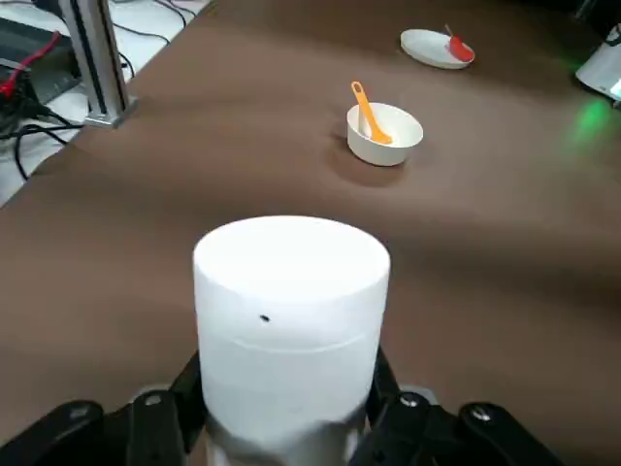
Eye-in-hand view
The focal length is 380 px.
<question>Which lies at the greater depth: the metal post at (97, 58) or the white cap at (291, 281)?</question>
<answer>the metal post</answer>
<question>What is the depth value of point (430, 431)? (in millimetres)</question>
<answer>95 millimetres</answer>
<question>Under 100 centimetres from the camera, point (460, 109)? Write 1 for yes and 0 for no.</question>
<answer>1</answer>
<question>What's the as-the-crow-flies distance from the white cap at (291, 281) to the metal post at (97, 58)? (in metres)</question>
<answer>0.539 metres</answer>
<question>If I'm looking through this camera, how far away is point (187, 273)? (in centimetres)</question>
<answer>39.9 centimetres</answer>
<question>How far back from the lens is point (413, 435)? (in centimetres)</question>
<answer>8.6 centimetres</answer>
